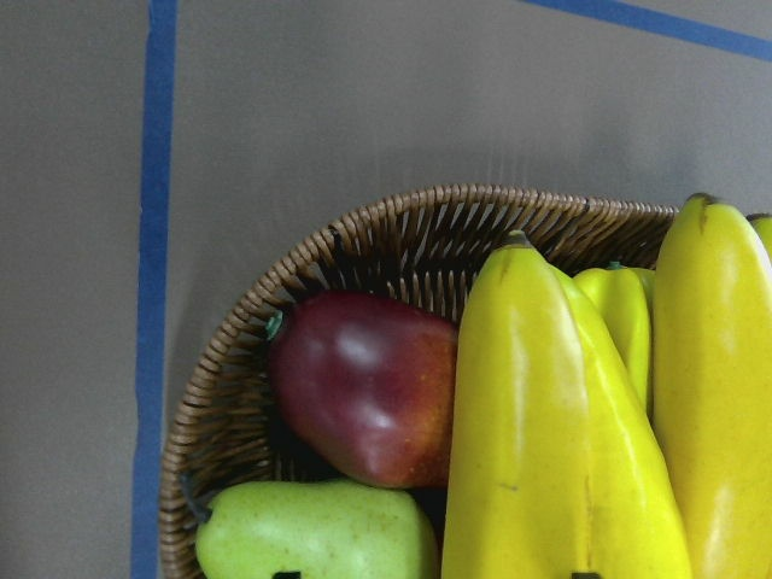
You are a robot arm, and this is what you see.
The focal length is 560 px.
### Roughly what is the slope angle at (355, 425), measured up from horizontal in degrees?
roughly 22 degrees

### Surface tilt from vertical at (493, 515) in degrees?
roughly 45 degrees

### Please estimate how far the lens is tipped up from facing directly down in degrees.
roughly 21 degrees

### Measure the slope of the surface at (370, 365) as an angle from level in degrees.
roughly 18 degrees

